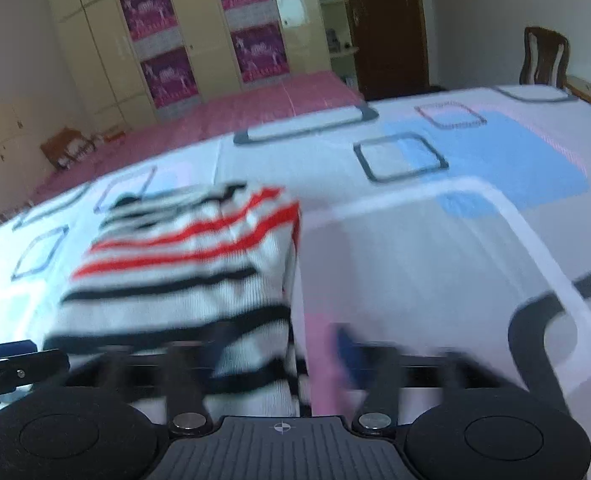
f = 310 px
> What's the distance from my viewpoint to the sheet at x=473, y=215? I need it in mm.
279 millimetres
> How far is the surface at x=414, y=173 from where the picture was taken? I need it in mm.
353 millimetres
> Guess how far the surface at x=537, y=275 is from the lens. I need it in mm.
209 millimetres
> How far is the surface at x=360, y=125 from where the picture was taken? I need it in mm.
488 millimetres
